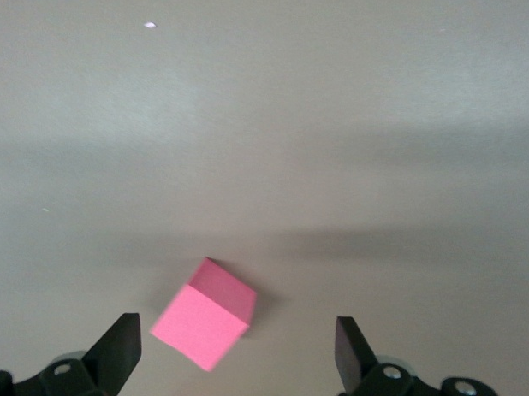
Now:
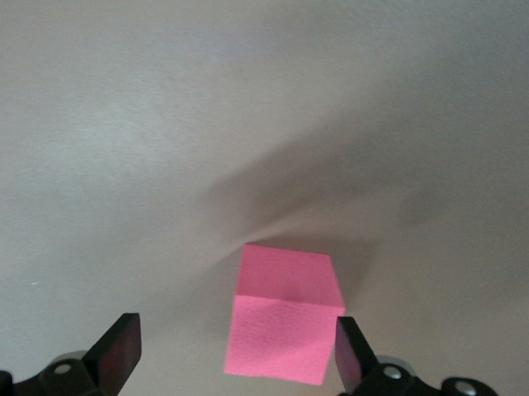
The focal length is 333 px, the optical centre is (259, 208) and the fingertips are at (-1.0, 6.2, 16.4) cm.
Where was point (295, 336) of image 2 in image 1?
[210, 330]
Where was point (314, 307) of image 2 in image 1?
[231, 317]
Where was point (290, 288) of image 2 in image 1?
[222, 298]
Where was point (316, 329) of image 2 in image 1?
[224, 331]
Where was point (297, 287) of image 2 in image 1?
[227, 300]
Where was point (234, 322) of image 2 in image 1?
[176, 300]
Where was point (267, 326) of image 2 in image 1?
[197, 314]
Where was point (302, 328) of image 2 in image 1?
[216, 326]
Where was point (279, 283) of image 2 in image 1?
[217, 291]
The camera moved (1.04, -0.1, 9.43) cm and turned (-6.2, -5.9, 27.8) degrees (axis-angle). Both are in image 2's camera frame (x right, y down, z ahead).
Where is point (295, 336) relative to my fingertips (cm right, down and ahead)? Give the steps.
In image 1: (210, 330)
Lens distortion: small
Without the rotation = (210, 330) rotated by (6.2, 5.9, -27.8) degrees = (296, 292)
Shift in y = 292 - 336 = -44 px
Pixels from centre = 292 - 208 = 84 px
Depth = (focal length · move down - pixels from centre · move ahead) / shift = (333 · (-0.1) - 84 · 9.43) / (-44) = (-33.3 - 792.12) / (-44) = -825.42 / (-44) = 18.8 cm
Right of the camera = (x - centre x) · depth / focal length = (295 - 259) · 18.8 / 333 = 2.0 cm
Down from the camera = (y - centre y) · depth / focal length = (336 - 208) · 18.8 / 333 = 7.2 cm
From the fingertips = (right, down, depth) - fingertips = (2.0, 7.2, 18.8) - (-1.0, 6.2, 16.4) = (3.0, 1.0, 2.4) cm
Between the fingers? no
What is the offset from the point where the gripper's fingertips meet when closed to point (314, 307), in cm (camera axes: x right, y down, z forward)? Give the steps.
In image 1: (231, 317)
Lens distortion: small
Without the rotation = (231, 317) rotated by (6.2, 5.9, -27.8) degrees = (309, 272)
Shift in y = 272 - 307 = -35 px
Pixels from centre = 272 - 208 = 64 px
Depth = (focal length · move down - pixels from centre · move ahead) / shift = (333 · (-0.1) - 64 · 9.43) / (-35) = (-33.3 - 603.52) / (-35) = -636.82 / (-35) = 18.2 cm
Right of the camera = (x - centre x) · depth / focal length = (314 - 259) · 18.2 / 333 = 3.0 cm
Down from the camera = (y - centre y) · depth / focal length = (307 - 208) · 18.2 / 333 = 5.4 cm
From the fingertips = (right, down, depth) - fingertips = (3.0, 5.4, 18.2) - (-1.0, 6.2, 16.4) = (4.0, -0.8, 1.8) cm
Between the fingers? no
